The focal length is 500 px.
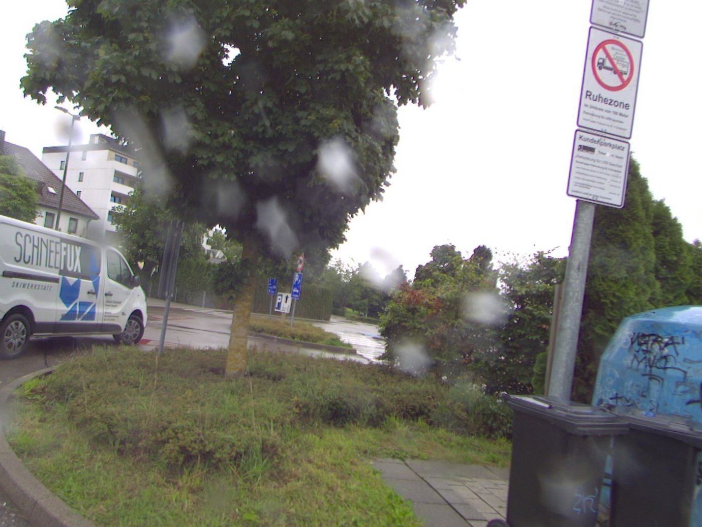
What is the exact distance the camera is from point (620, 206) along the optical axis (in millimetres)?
4919

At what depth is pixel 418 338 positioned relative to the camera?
8.78 m

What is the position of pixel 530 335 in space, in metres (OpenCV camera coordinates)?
(2.54, 0.99, 7.43)

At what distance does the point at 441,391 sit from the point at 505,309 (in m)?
1.79

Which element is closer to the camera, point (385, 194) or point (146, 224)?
point (385, 194)

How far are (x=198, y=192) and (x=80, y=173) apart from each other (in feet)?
262

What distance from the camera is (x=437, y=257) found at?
39139 mm

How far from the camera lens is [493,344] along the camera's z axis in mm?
7937

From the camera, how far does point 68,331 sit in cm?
795

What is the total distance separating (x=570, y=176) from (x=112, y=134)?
4210 mm

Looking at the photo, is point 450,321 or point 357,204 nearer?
point 357,204

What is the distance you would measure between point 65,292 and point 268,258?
144 inches

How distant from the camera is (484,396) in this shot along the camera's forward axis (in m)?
6.86

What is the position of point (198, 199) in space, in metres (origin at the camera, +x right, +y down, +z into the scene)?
(-1.68, -0.68, 5.39)

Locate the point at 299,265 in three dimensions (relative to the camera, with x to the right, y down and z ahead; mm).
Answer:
(-731, 23, 6917)

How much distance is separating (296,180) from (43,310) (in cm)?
492

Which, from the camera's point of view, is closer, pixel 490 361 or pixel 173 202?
pixel 173 202

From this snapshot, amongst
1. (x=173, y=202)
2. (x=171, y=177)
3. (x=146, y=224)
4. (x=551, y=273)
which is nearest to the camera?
(x=171, y=177)

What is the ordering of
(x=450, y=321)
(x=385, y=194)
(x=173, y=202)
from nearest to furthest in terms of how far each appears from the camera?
(x=173, y=202) < (x=385, y=194) < (x=450, y=321)

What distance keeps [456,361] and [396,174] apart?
3568 millimetres

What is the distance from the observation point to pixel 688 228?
18.0ft

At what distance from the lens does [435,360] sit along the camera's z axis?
8.39 m

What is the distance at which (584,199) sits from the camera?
4.71 metres
